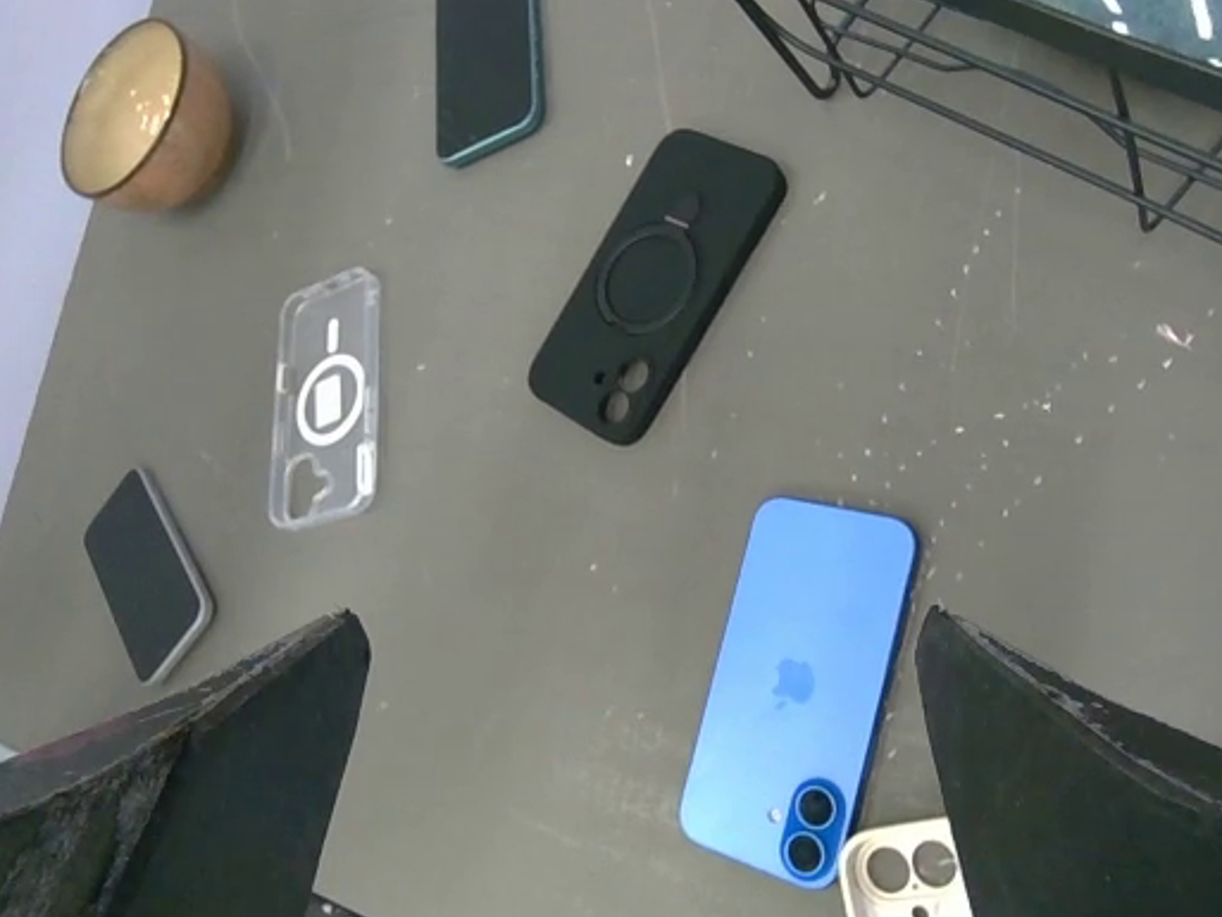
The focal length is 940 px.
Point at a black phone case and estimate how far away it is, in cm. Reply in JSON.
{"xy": [699, 210], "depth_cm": 43.9}
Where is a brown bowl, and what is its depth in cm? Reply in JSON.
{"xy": [148, 129], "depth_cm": 64.3}
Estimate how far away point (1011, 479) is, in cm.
35.5
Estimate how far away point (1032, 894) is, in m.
0.103
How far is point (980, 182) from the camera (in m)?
0.386
